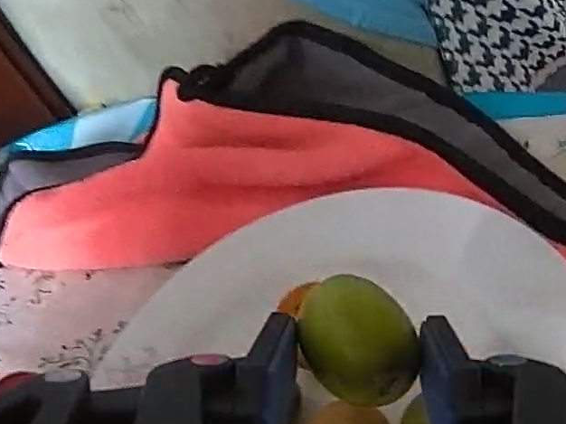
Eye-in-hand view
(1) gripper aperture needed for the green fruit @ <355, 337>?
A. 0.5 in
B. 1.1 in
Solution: B
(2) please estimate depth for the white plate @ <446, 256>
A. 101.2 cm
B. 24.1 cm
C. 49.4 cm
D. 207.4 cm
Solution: B
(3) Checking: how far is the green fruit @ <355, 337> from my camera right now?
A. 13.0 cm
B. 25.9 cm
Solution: A
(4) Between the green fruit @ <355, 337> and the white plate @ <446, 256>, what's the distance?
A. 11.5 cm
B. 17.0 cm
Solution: A
